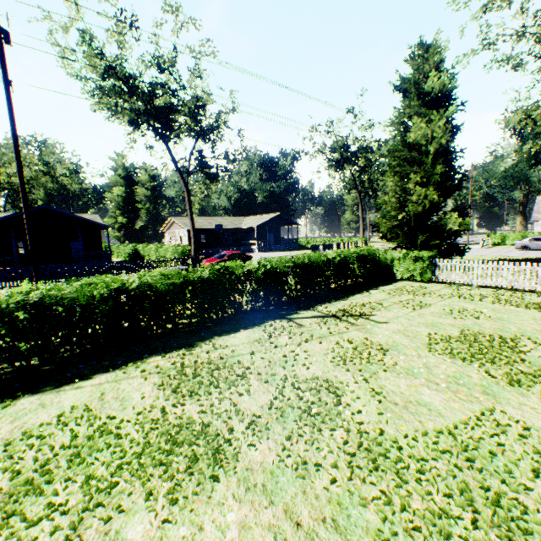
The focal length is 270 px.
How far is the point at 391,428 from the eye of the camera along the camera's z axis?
4.31 m

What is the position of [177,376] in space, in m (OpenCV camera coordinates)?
(-2.12, 2.43, 6.20)

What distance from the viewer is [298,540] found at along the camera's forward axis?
2791mm

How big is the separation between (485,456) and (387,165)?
69.8 ft

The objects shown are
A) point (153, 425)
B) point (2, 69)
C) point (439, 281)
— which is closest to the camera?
point (153, 425)

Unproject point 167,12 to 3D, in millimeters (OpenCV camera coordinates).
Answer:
(-7078, -17796, 18641)

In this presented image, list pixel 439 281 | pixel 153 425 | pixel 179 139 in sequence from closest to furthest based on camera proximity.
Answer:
pixel 153 425 < pixel 439 281 < pixel 179 139

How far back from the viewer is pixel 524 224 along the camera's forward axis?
7862 cm

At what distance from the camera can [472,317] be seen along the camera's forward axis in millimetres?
9242

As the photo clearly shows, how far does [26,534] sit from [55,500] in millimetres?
401

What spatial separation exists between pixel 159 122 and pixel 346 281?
78.9 feet

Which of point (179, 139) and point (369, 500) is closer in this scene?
point (369, 500)

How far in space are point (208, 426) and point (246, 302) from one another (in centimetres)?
617

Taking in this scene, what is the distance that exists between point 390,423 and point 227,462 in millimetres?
2626

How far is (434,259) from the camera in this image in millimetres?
15188

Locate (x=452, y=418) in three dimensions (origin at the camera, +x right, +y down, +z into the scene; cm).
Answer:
(300, 244, 446)

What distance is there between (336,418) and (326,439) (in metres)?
0.46

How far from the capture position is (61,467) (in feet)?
12.5

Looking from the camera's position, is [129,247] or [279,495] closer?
[279,495]

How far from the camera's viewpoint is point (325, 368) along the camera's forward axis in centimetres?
625

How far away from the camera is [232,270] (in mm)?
9891

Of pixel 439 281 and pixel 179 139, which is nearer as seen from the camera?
pixel 439 281

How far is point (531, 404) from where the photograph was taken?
4.73m
